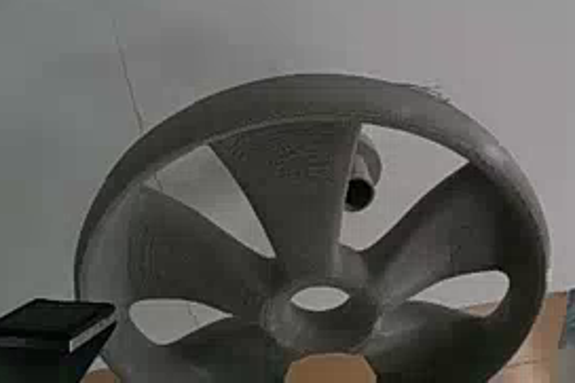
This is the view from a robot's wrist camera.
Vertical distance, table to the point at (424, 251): 223 millimeters
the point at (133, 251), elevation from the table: 201 millimeters
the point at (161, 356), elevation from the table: 196 millimeters
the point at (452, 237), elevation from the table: 221 millimeters
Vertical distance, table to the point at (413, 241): 221 millimeters
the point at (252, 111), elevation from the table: 244 millimeters
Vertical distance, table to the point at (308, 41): 0 millimeters
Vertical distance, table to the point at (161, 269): 201 millimeters
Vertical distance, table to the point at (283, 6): 0 millimeters
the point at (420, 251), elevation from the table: 223 millimeters
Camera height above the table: 440 millimeters
